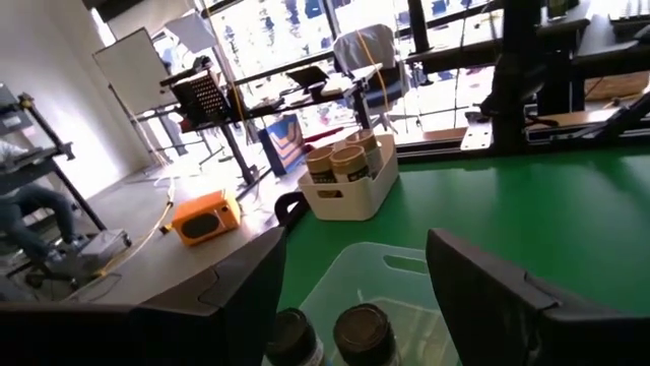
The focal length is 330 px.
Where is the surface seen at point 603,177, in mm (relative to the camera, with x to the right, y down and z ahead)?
(398, -13, 469)

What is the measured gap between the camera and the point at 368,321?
0.814 ft

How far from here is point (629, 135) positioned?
0.516m

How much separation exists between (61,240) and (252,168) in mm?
1797

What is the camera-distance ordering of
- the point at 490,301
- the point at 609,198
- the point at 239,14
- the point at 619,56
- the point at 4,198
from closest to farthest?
the point at 490,301 < the point at 609,198 < the point at 619,56 < the point at 4,198 < the point at 239,14

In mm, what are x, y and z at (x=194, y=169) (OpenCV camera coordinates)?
(-1712, -220, 4208)

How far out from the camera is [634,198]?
16.43 inches

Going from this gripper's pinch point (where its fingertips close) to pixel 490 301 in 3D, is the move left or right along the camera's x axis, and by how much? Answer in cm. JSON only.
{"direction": "right", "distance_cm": 2.5}

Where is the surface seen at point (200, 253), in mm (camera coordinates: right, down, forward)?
(-941, 496, 2421)

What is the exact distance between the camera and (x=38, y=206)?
2.702 m

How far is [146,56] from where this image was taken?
369.4cm

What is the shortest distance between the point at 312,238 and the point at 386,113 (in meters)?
2.621

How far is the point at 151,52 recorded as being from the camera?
3.658 metres

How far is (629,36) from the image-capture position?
0.756 metres

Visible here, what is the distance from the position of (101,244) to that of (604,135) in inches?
135.14

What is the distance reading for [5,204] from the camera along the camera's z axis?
96.88 inches

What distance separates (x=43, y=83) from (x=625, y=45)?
5.291 m

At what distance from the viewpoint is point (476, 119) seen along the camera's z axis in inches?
28.92

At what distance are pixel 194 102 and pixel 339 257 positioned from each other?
2.495m

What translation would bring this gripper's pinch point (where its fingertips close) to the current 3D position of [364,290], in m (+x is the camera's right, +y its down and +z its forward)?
(0.034, 0.108, 0.292)

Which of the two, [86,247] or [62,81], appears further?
[62,81]

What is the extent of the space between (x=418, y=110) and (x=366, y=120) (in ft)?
3.269

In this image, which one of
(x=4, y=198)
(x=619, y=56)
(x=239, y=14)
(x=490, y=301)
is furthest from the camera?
(x=239, y=14)

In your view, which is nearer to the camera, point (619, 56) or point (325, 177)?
point (325, 177)

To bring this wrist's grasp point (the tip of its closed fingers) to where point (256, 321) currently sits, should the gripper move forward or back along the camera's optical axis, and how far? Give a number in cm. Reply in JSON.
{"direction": "back", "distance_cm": 3.4}

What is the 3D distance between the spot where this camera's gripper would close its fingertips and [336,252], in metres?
0.417

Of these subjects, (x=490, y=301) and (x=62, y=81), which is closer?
(x=490, y=301)
